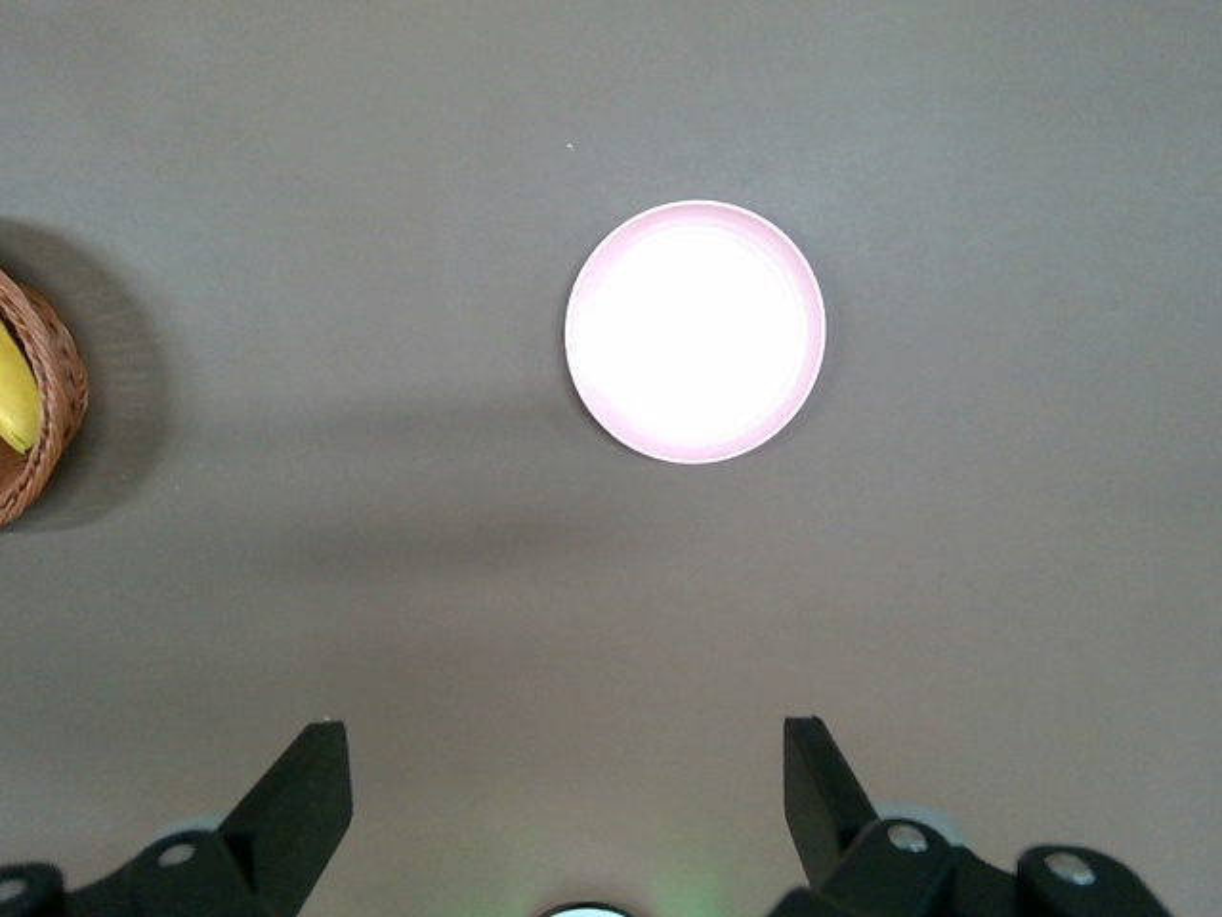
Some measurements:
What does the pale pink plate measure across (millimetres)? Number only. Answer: 196
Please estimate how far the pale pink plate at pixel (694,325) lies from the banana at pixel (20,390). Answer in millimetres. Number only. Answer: 504
